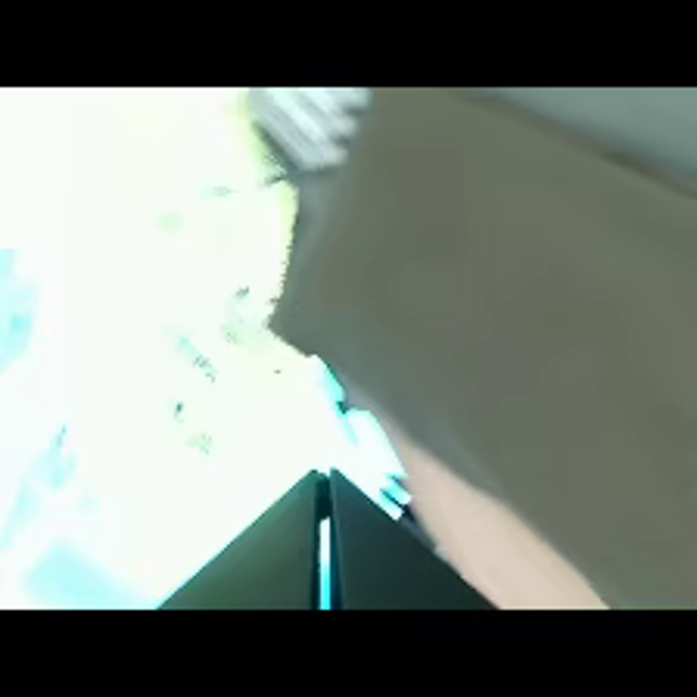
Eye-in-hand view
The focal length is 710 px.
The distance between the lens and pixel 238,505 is 24.9 inches.
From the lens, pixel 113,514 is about 26.1 inches away.
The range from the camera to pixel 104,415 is 26.4 inches.
